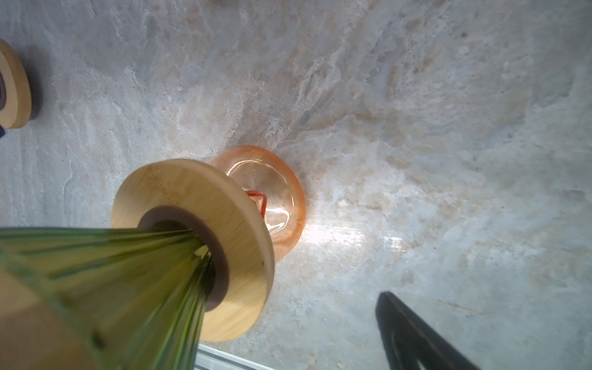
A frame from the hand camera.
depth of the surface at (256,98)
180 mm
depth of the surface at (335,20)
149 mm
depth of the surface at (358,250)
183 mm
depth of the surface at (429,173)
153 mm
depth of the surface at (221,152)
204 mm
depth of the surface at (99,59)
224 mm
